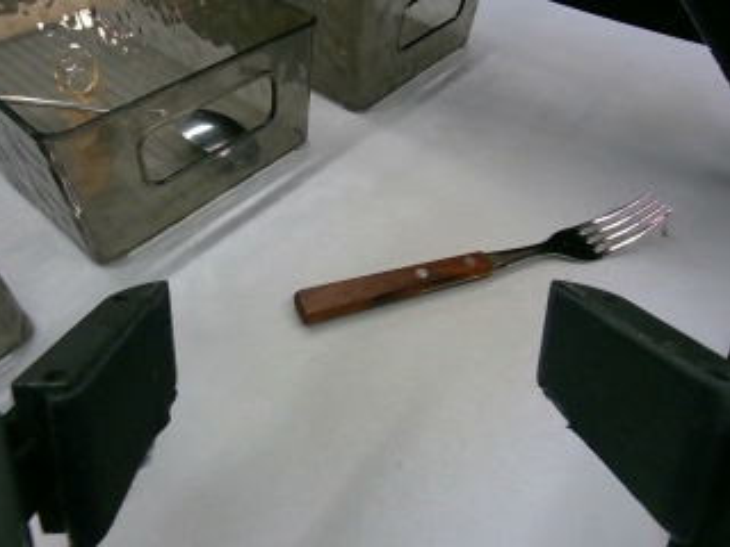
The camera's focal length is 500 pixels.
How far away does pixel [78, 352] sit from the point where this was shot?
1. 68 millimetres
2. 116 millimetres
1
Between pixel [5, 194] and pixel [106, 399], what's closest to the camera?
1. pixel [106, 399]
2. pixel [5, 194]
1
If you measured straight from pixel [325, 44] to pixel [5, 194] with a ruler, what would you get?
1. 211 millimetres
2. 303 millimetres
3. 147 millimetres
1
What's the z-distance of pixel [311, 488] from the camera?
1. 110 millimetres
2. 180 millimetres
2
